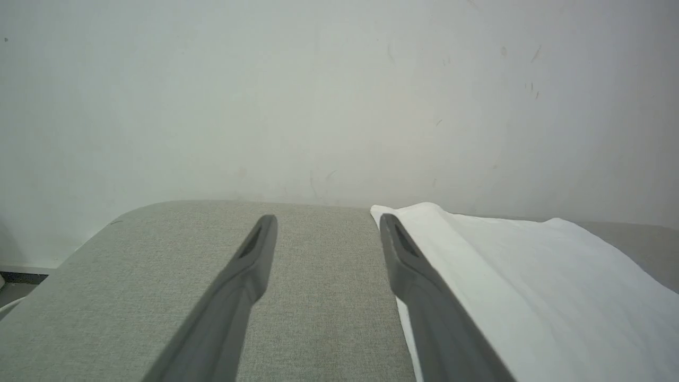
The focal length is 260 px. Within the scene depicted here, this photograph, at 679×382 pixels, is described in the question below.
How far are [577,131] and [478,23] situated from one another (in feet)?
1.090

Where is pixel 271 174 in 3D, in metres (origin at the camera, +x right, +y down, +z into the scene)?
(-0.154, -0.065, 0.601)

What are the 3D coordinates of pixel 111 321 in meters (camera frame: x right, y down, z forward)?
(-0.196, 0.104, 0.215)

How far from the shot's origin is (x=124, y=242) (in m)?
0.312

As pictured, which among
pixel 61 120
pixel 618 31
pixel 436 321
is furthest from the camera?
pixel 61 120

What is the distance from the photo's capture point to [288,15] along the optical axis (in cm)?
45.7

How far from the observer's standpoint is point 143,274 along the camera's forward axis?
0.268 m

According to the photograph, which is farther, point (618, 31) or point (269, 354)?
point (618, 31)

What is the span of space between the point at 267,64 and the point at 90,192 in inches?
21.99

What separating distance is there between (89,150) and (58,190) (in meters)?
0.171

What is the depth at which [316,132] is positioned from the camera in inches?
21.81

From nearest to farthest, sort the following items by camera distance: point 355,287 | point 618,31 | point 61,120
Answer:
point 355,287 → point 618,31 → point 61,120

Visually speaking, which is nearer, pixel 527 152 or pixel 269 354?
pixel 269 354

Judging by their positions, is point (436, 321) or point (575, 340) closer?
point (436, 321)

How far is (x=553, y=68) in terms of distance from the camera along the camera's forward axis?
49.2cm

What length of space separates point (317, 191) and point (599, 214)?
0.737m

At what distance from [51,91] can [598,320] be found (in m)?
0.977

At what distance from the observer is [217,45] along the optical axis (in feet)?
1.570

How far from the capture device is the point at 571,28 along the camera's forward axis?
1.510 feet

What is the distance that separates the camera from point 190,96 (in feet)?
1.709

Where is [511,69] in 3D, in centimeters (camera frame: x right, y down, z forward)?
(34.0, -26.0, 49.4)

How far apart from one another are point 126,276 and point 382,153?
1.580 ft

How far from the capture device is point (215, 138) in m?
0.563
